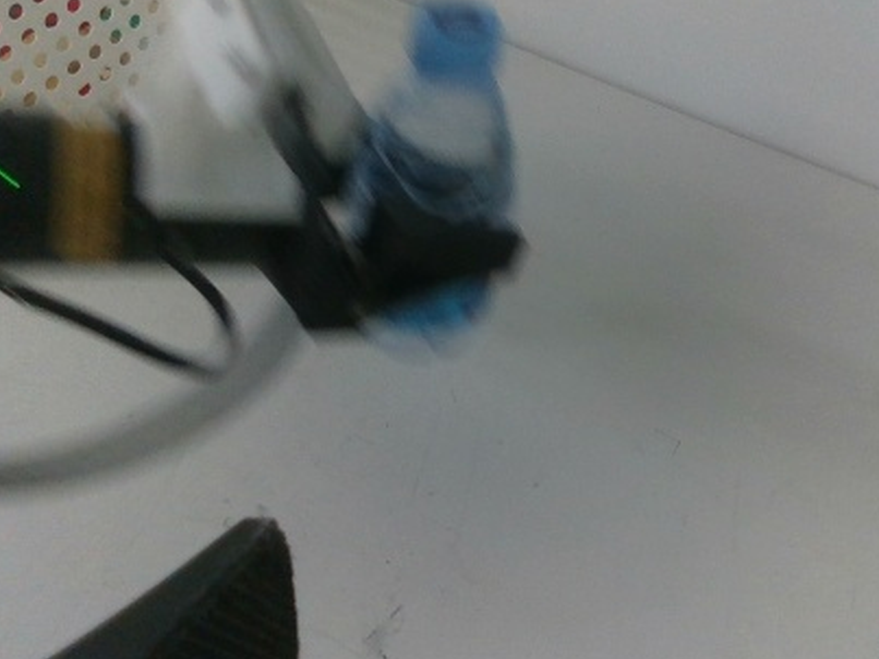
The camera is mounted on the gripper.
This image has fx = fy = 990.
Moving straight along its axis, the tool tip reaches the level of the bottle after 0.240 metres.
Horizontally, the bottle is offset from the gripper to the left.
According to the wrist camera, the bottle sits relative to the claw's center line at 0.006 metres up.
